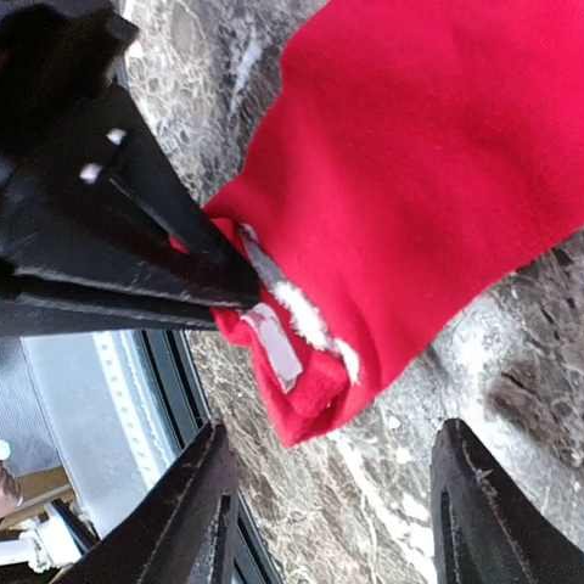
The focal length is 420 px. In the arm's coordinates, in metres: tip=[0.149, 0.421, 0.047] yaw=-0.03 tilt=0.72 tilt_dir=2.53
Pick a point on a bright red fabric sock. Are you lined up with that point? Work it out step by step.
Bright red fabric sock: pixel (441, 139)
Where the gripper would land if lowered vertically: (420, 378)
Error right in the image: about 0.005 m
Error up in the image: about 0.061 m
Image right, in the arm's axes = (cos(yaw), sin(yaw)) = (cos(-0.03), sin(-0.03)) = (1.000, -0.030)
Image up, in the arm's axes = (-sin(yaw), cos(yaw)) = (0.030, 1.000)
Move = error right * image right + error up * image up = 0.005 * (1.000, -0.030) + 0.061 * (0.030, 1.000) = (0.007, 0.061) m
New position = tip + move = (0.149, 0.421) + (0.007, 0.061) = (0.156, 0.482) m
Distance to move = sqrt(0.007^2 + 0.061^2) = 0.061 m
Lined up (within 0.02 m)? 0.061 >= 0.02, so no
